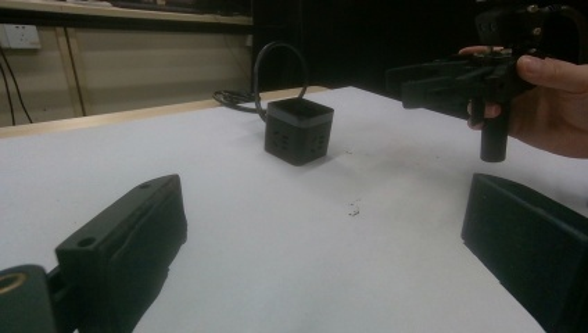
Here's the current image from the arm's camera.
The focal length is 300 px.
Q1. Let's figure out how wide the black cube-shaped power socket @ (298, 121) is. I need it in centimetres. A rough figure will do.
A1. 7

Q2. How far away from the viewer does the black cube-shaped power socket @ (298, 121) sit? I need it in centimetres. A rough figure will do.
A2. 31

